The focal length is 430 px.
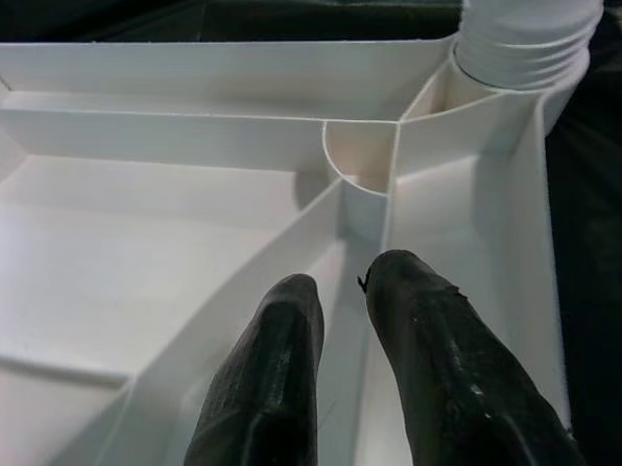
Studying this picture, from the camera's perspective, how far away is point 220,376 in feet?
0.228

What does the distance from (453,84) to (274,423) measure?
17.1cm

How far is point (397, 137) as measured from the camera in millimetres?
184

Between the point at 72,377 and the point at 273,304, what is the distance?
10.9 cm

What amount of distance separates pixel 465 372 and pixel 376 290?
0.034 meters

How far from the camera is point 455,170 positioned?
7.57 inches

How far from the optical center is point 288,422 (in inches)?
2.33

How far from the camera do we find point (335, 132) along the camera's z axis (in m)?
0.192

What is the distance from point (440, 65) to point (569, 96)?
0.054 meters

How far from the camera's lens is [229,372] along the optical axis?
2.62 inches

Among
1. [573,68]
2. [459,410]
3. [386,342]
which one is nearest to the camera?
[459,410]

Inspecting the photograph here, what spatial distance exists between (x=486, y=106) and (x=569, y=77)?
3.2 cm

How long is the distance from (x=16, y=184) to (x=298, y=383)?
9.69 inches

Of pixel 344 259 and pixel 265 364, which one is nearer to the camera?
pixel 265 364

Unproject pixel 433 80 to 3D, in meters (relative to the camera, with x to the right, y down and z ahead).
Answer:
(0.052, -0.065, 0.180)

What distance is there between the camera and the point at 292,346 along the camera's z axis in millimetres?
68

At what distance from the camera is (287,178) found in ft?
0.643

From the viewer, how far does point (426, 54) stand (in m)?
0.185

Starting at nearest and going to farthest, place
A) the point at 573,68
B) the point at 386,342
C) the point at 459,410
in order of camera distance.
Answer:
1. the point at 459,410
2. the point at 386,342
3. the point at 573,68

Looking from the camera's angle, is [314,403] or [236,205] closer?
[314,403]

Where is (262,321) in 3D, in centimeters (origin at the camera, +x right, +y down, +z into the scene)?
(-0.8, 1.5, 7.4)

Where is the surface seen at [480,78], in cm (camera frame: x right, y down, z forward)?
(7.0, -6.4, 17.6)

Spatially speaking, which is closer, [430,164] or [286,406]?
[286,406]
